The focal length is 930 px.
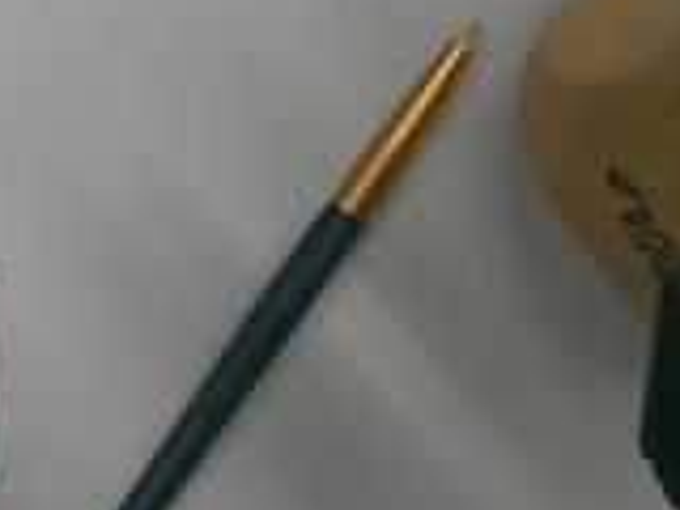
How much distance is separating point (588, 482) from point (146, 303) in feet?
0.28

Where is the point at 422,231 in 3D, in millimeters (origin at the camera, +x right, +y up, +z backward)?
(14, 4, -166)

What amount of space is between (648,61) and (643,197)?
1.9 cm

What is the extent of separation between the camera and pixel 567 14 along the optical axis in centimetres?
14.8

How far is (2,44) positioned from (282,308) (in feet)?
0.22

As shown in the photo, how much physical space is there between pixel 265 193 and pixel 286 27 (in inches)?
1.16

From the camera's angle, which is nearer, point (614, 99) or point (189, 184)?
point (614, 99)

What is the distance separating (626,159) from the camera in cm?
13.1

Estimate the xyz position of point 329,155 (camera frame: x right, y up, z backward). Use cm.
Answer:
(-0.2, 1.8, -16.4)

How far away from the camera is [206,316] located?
0.526 feet

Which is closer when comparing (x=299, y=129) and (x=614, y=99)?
(x=614, y=99)

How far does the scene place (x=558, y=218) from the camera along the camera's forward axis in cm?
16.9

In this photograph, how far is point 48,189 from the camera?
0.516 ft

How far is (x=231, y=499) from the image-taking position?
6.32 inches

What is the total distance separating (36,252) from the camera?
15.7 centimetres

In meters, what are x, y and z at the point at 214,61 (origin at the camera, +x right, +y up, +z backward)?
(-0.022, 0.034, -0.161)

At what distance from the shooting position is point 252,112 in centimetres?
16.2

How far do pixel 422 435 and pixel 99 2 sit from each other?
0.312 ft

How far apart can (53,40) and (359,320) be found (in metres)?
0.07

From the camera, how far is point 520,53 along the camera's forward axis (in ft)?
0.55

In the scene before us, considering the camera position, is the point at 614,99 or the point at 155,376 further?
the point at 155,376
